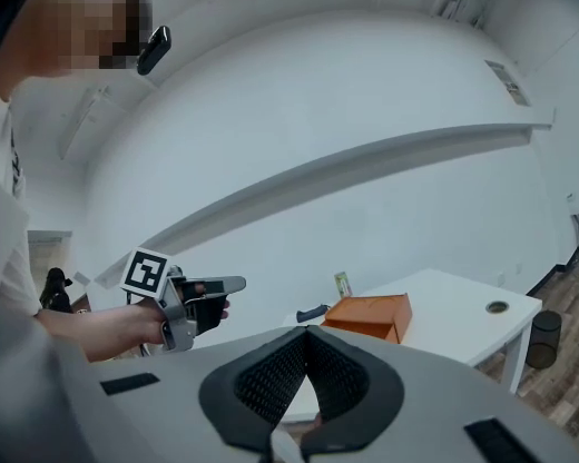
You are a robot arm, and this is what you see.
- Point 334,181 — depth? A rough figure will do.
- 95 cm.
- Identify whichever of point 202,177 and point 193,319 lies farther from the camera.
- Point 202,177.
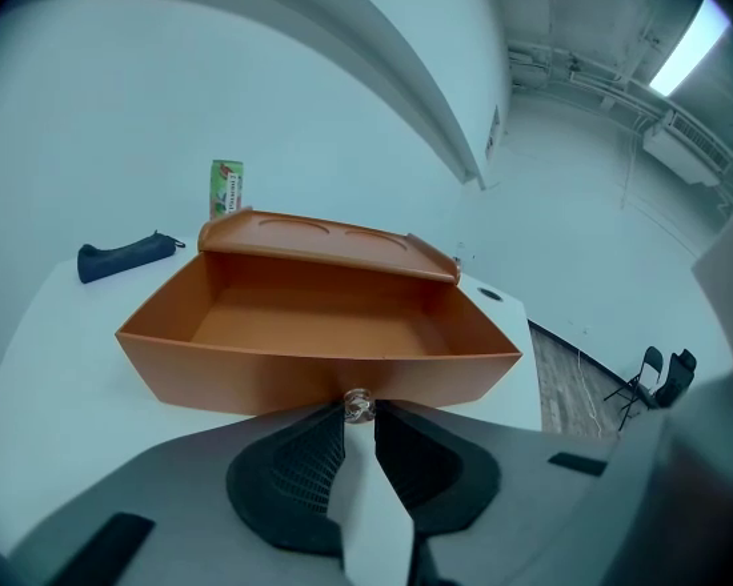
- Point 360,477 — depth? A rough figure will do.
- 9 cm.
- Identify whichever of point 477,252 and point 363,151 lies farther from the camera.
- Point 477,252.
